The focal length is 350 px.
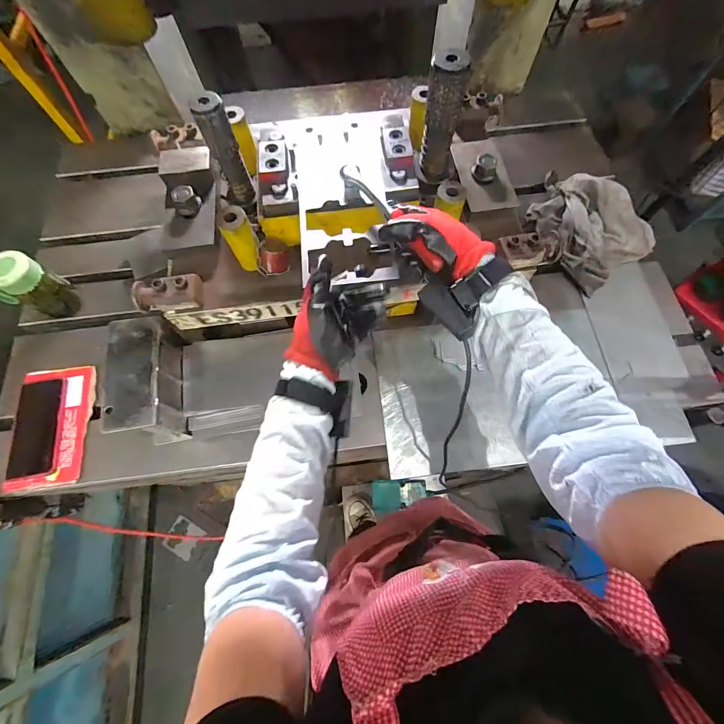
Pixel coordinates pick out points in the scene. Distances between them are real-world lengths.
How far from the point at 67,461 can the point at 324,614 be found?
0.485m

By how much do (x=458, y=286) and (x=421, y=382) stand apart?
0.893ft

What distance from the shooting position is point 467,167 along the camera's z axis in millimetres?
582

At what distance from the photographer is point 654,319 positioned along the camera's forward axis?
0.645 meters

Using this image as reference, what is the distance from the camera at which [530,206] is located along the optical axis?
0.741 m

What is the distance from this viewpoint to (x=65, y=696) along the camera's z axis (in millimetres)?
1043

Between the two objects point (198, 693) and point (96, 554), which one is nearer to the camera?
point (198, 693)

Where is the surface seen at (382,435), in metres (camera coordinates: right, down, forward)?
(0.034, 0.123, 0.589)

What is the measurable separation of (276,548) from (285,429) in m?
0.106

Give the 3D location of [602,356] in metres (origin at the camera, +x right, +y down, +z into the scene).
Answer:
(0.438, -0.010, 0.632)

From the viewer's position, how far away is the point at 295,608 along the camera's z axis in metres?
0.290

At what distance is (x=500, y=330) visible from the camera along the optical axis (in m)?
0.354

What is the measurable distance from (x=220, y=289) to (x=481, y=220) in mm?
443

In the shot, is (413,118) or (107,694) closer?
(413,118)

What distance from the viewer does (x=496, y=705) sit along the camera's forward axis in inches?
6.90

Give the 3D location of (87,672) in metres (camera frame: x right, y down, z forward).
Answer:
(-0.841, 0.951, 1.102)

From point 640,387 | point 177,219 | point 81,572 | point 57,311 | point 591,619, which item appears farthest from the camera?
point 81,572

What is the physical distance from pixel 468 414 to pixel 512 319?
277 mm

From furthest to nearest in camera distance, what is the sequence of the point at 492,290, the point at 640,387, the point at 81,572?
the point at 81,572, the point at 640,387, the point at 492,290

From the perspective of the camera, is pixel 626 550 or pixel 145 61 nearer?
pixel 626 550

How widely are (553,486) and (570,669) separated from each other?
0.466 ft

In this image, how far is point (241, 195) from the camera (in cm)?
55.0

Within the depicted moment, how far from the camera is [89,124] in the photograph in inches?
38.42
